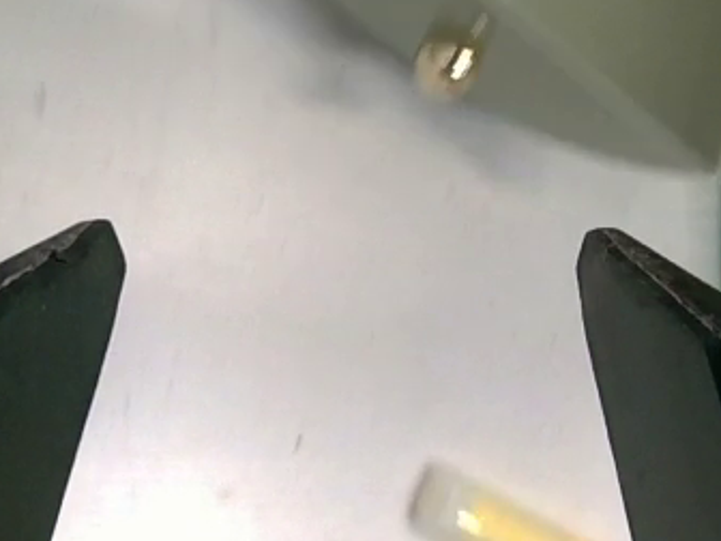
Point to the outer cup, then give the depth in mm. No outer cup visible
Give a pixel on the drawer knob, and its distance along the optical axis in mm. x=451, y=65, 282mm
